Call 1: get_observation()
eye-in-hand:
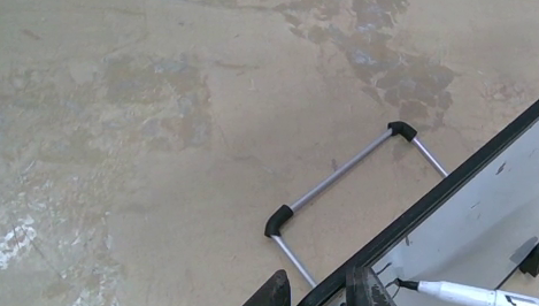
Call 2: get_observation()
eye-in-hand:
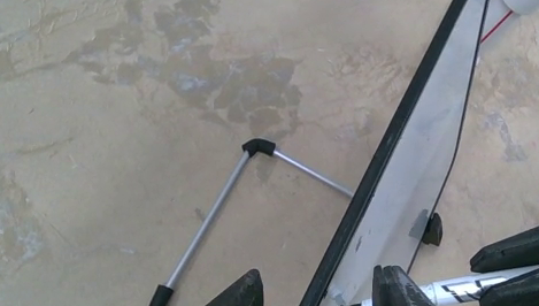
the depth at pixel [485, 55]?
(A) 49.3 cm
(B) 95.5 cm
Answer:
(A)
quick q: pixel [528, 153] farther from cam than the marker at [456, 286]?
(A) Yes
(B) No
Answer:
(A)
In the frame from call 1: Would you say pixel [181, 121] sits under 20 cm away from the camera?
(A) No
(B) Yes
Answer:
(A)
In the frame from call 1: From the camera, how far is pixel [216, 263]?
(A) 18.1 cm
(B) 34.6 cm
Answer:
(B)
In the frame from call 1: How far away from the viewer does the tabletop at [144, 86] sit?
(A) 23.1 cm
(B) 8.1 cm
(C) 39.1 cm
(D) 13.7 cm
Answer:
(C)
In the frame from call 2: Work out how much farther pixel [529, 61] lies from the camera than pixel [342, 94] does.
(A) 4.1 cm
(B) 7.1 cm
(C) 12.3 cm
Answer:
(B)
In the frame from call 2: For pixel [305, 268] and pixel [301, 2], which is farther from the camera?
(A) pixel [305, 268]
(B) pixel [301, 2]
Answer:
(B)
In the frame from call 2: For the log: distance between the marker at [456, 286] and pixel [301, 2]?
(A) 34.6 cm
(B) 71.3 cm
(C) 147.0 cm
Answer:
(A)
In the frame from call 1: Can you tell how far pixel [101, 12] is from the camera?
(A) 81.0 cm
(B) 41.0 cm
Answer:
(B)
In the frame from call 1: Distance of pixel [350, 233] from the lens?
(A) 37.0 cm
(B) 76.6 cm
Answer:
(A)
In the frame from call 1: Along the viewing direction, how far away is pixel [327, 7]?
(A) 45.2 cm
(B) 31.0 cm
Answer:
(A)
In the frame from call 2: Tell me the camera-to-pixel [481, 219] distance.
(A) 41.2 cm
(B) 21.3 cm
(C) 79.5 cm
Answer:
(A)
